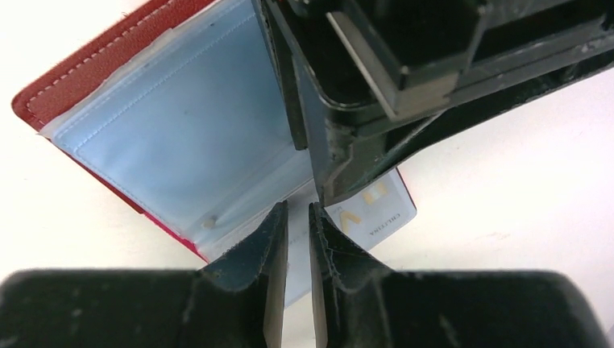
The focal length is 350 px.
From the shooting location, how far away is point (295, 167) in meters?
0.149

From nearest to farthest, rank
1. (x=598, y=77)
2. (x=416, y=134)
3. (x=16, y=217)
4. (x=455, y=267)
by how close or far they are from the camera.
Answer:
(x=416, y=134)
(x=16, y=217)
(x=598, y=77)
(x=455, y=267)

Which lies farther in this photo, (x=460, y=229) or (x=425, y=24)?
(x=460, y=229)

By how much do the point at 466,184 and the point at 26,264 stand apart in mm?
222

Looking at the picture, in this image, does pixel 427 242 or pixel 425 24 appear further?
pixel 427 242

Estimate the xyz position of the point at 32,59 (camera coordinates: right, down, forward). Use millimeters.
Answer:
(-84, -35, 104)

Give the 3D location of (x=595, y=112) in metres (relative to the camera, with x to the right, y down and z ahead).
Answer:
(0.181, -0.039, 0.219)

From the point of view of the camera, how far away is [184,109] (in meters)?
0.120

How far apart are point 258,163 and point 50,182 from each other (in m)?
0.076

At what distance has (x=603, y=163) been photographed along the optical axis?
10.01 inches

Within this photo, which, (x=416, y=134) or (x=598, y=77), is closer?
(x=416, y=134)

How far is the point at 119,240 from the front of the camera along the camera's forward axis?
146 mm

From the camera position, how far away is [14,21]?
9.8 centimetres

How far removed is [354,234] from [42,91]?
138mm

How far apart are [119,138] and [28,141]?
0.031 metres

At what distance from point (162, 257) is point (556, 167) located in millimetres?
250

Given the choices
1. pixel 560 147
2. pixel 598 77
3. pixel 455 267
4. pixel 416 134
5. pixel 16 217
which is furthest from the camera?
pixel 455 267

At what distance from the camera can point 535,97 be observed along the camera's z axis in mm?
89

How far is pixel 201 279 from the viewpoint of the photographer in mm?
38

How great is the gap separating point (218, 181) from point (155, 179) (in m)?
0.024

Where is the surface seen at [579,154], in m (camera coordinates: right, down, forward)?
(0.185, -0.013, 0.237)

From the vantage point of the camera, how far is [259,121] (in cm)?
13.3

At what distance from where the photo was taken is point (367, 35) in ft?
0.155
